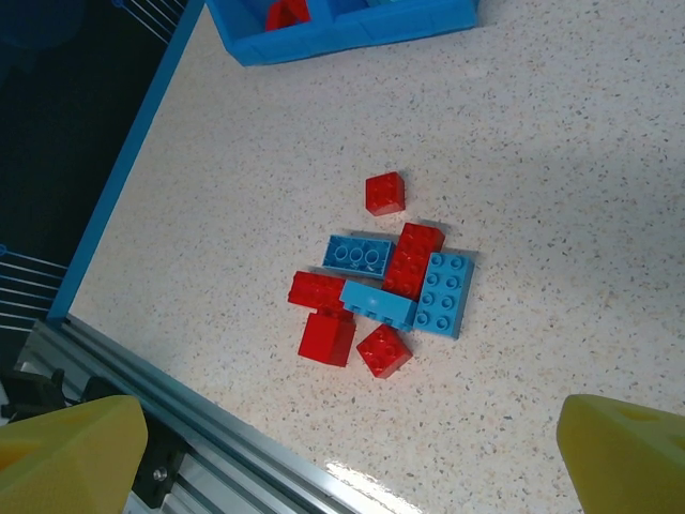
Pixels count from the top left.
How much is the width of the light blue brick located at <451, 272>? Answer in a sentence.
I'd put it at 3.4 cm.

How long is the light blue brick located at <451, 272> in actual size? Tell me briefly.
Somewhere around 6.1 cm.

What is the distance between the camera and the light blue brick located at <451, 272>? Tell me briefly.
32.7 cm.

